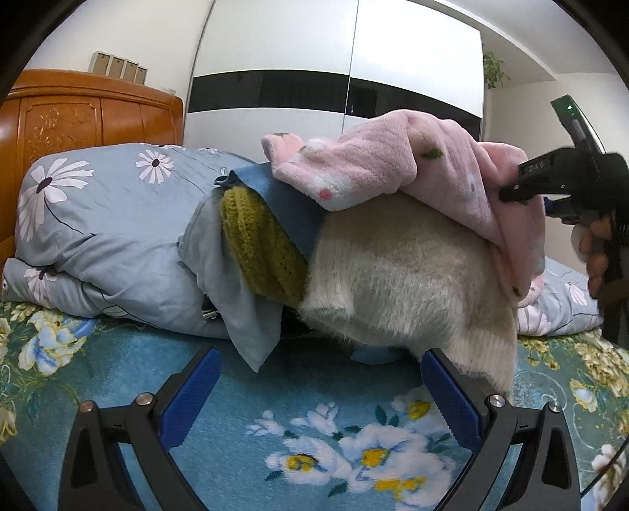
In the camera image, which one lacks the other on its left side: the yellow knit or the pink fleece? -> The yellow knit.
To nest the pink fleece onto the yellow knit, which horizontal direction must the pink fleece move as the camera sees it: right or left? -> Left.
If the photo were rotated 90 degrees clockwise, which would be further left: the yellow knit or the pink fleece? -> The yellow knit.
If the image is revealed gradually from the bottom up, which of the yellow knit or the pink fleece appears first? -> The yellow knit.
